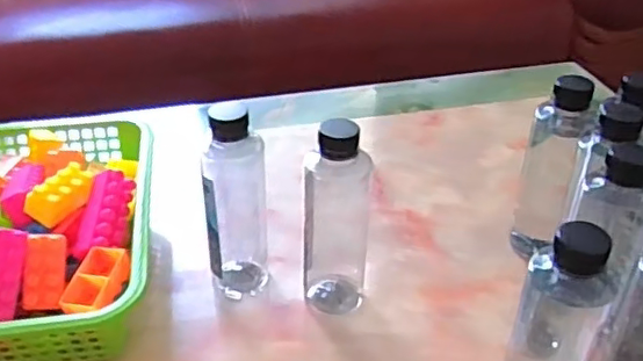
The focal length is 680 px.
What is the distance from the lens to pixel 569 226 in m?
0.41

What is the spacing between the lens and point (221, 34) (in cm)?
132.7

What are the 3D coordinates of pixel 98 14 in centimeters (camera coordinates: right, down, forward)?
(-45.1, -33.5, 136.5)

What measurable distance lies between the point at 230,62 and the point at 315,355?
0.87 m

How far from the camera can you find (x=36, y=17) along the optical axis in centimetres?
134.2

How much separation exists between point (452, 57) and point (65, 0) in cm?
80.9

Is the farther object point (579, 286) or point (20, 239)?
point (20, 239)

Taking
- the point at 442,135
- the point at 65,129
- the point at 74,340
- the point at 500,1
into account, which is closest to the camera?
the point at 74,340

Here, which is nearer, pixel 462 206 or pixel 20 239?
pixel 20 239

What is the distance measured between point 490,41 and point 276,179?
850 mm

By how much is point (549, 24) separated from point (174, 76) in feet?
2.56

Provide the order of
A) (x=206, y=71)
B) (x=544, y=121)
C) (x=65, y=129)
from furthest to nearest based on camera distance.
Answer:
(x=206, y=71) > (x=65, y=129) > (x=544, y=121)

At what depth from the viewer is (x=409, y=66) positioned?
1367 mm

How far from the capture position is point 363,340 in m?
0.57

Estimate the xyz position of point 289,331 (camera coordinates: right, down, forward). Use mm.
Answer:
(-27, 129, 574)

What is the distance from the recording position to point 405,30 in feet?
4.54

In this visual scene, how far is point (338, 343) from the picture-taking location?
22.28 inches

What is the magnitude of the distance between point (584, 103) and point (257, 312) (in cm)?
33.1

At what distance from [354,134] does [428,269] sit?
19.2 centimetres

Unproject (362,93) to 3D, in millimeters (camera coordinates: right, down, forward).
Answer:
(55, -116, 912)

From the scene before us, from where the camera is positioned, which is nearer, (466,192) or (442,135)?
(466,192)

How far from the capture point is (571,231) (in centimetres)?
40.8

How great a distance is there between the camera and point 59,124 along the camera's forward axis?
70.8 centimetres
